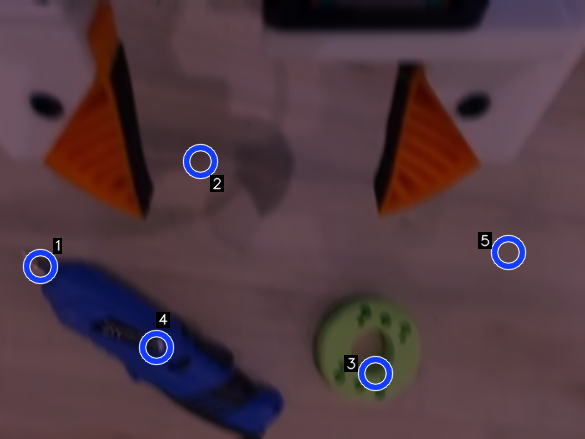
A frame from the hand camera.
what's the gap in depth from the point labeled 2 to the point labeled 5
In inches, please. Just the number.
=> 2.3
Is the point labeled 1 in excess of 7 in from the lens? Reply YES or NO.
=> YES
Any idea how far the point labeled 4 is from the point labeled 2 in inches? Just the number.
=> 5.9
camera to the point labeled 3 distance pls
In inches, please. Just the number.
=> 14.8
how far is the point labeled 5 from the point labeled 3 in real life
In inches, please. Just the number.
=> 6.7
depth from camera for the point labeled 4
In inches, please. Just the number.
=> 12.4
